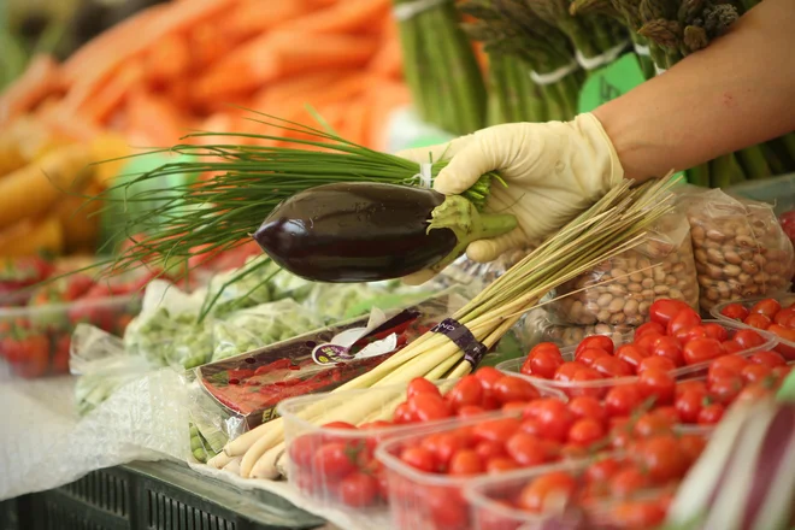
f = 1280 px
Width across the latex glove at (530, 176), please. (Unit: meters)
Answer: about 0.094 metres
the eggplant at (372, 230), width
(Unit: meters)
Answer: about 0.070 metres
I need the length of the eggplant at (372, 230). (Unit: meters)
Answer: about 0.190 metres
Actual length of the plastic punnet of tomatoes at (374, 420), please. (Unit: meters)
Answer: about 0.176 metres
Longest visible extent of the cherry tomato at (547, 492), in meters?
Answer: about 0.033 metres
Depth of the eggplant at (372, 230) from the viewer, in meters?
Answer: about 0.927 metres
